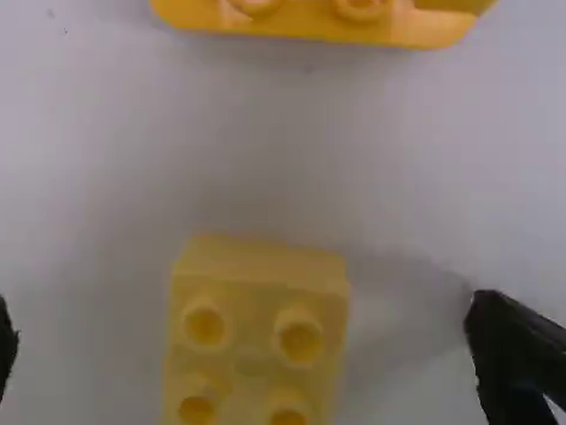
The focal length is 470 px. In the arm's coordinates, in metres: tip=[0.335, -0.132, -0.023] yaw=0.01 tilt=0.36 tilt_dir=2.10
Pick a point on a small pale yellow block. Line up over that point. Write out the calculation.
Small pale yellow block: at (254, 338)
Where the gripper would land: (242, 319)
Offset right in the picture ~ 0.004 m
Offset up in the picture ~ 0.004 m
Picture right, in the arm's axes = (cos(yaw), sin(yaw)) = (cos(0.01), sin(0.01)) = (1.000, 0.010)
Picture up, in the arm's axes = (-sin(yaw), cos(yaw)) = (-0.010, 1.000)
Move = offset right * picture right + offset up * picture up = 0.004 * (1.000, 0.010) + 0.004 * (-0.010, 1.000) = (0.004, 0.004) m
Target = tip + move = (0.335, -0.132) + (0.004, 0.004) = (0.339, -0.128) m
Length of the move = sqrt(0.004**2 + 0.004**2) = 0.006 m
Lined up before the move (within 0.02 m)? 0.006 < 0.02, so yes
